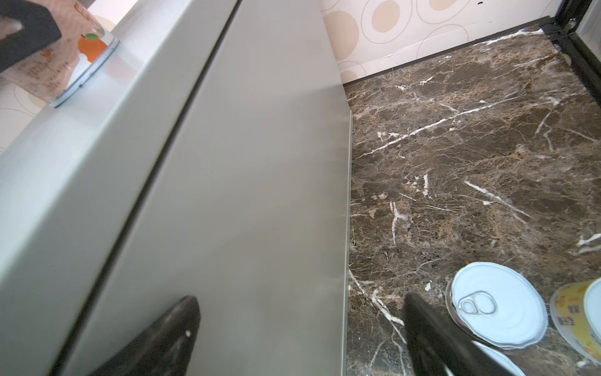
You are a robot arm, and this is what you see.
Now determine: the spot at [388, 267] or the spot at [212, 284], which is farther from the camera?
spot at [388, 267]
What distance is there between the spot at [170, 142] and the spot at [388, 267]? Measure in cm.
33.6
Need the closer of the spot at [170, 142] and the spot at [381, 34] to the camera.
spot at [170, 142]
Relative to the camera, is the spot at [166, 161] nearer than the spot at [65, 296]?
nope
